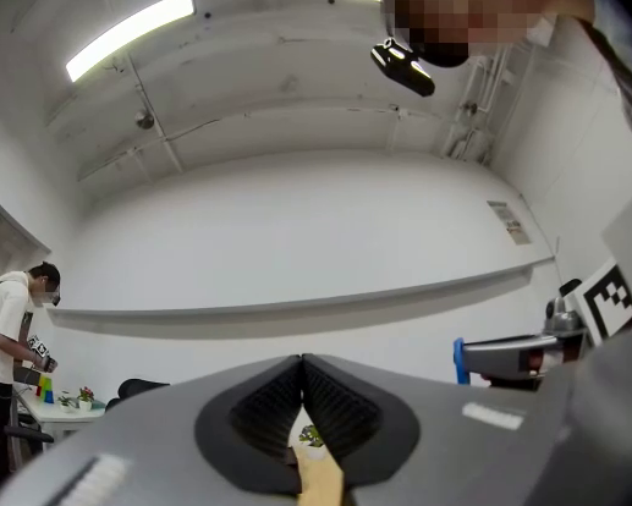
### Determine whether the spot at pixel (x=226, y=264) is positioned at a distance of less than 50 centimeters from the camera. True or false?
False.

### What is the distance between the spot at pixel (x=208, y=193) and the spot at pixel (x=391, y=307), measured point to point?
Approximately 166 centimeters.

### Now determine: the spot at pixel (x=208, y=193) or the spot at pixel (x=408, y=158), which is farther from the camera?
The spot at pixel (x=408, y=158).

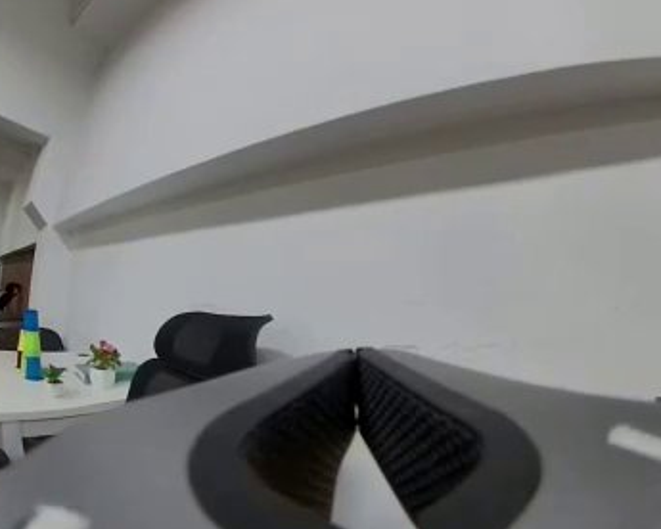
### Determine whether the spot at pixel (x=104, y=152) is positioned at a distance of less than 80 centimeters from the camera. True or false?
False.

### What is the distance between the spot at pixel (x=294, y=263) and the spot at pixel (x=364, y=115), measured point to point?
Approximately 42 centimeters.

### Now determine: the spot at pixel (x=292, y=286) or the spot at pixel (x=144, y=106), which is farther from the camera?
The spot at pixel (x=144, y=106).

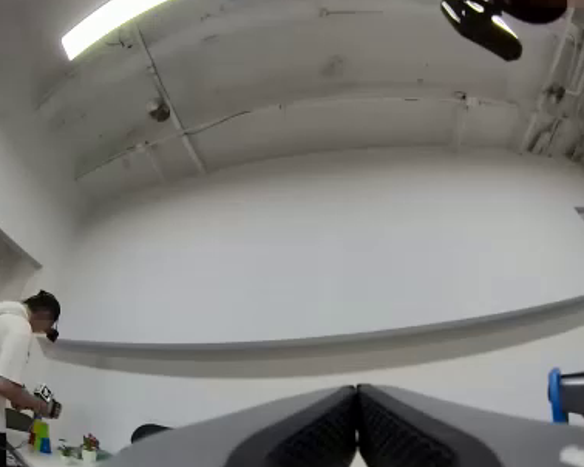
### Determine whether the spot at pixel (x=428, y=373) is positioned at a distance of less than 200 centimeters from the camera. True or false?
True.

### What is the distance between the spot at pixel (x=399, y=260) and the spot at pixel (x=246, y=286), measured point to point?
Approximately 82 centimeters.

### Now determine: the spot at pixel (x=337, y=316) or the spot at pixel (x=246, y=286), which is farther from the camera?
The spot at pixel (x=246, y=286).

